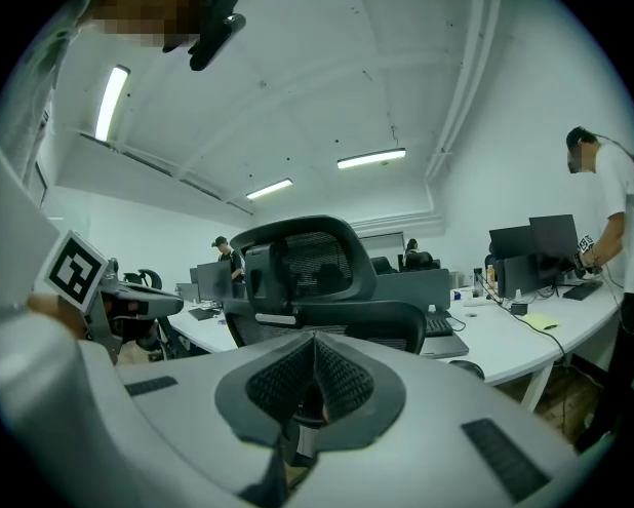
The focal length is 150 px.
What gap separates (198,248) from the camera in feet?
10.25

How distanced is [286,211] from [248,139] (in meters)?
2.28

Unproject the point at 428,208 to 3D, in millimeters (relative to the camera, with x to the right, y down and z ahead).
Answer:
(2555, -1035, 3067)

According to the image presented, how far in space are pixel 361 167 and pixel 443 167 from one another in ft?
6.17

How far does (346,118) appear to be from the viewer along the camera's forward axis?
6.935 ft

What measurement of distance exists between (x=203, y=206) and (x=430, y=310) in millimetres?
4689

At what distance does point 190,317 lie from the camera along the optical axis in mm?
1006

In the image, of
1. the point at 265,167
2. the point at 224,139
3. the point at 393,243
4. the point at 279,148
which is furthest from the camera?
the point at 393,243

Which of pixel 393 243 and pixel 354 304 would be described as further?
pixel 393 243

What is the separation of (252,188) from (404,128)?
146.91 inches

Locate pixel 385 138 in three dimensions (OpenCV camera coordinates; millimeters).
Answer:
(1343, -2267, 2494)

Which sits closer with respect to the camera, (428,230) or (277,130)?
(277,130)

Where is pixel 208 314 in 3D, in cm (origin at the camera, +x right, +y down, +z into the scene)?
(-90.9, 51.1, 109.9)

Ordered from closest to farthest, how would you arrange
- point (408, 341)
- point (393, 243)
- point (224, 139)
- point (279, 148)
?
point (408, 341), point (224, 139), point (279, 148), point (393, 243)

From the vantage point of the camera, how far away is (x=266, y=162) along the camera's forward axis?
304.2 cm

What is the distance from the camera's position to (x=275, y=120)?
6.702ft

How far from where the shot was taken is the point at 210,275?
128.1cm

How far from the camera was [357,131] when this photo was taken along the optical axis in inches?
94.44

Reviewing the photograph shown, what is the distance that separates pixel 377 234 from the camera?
12.211 ft

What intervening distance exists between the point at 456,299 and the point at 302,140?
324.9 cm

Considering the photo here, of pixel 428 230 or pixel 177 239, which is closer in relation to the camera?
pixel 177 239

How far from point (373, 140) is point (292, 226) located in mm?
3401

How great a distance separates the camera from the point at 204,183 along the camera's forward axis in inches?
129.45
